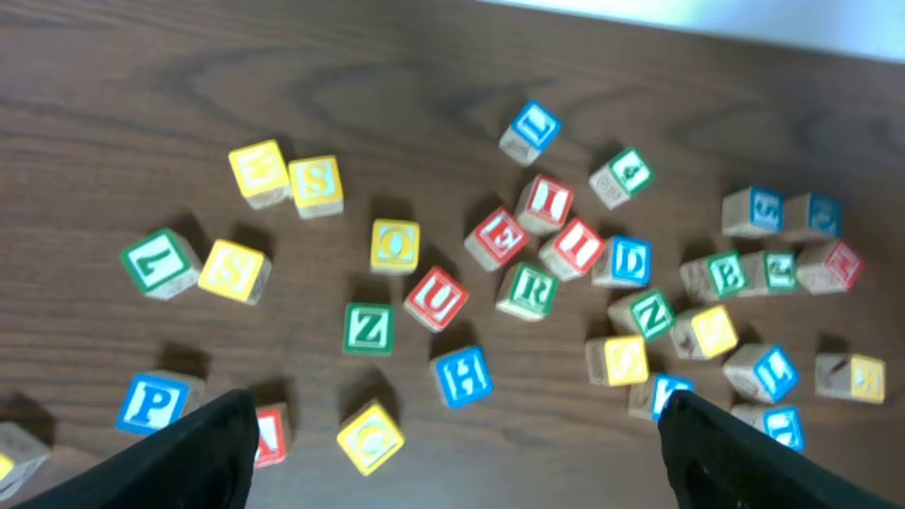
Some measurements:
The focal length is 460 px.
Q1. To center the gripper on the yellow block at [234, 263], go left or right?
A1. left

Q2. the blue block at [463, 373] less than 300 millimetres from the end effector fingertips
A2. yes

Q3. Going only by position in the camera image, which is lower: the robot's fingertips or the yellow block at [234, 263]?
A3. the robot's fingertips

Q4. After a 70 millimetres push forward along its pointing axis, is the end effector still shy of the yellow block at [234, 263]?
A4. yes

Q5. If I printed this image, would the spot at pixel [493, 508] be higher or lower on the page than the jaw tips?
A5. lower

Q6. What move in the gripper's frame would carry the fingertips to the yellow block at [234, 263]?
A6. 133 millimetres left, 53 millimetres down and 173 millimetres forward

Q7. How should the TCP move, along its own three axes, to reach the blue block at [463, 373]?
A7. 5 millimetres right, 123 millimetres down and 156 millimetres forward

